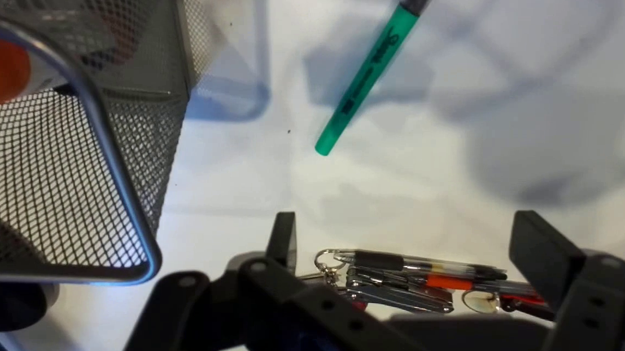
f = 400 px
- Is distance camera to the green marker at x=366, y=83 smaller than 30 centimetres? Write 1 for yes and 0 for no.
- 1
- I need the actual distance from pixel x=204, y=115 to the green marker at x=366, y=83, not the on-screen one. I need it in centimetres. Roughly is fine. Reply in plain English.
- The vector from pixel x=204, y=115 to the green marker at x=366, y=83 has a length of 9 centimetres.
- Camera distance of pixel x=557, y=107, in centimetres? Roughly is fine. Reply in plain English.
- From the viewpoint of this photo, pixel x=557, y=107 is 21 centimetres away.
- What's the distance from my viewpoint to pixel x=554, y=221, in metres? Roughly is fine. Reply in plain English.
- The distance between the lens and pixel x=554, y=221 is 0.27 metres.
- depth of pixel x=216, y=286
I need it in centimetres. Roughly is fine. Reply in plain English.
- The camera is separated from pixel x=216, y=286 by 11 centimetres.
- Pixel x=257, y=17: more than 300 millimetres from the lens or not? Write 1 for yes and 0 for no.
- 0
